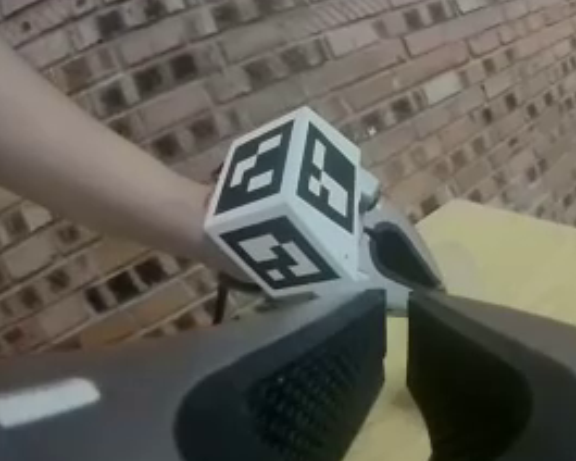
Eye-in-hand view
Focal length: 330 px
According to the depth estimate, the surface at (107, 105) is 547 mm from the camera.
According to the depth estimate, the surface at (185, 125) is 579 mm from the camera.
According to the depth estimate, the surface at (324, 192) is 178 mm from the camera.
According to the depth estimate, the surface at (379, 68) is 609 mm from the camera.
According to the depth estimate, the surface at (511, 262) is 446 mm from the camera.
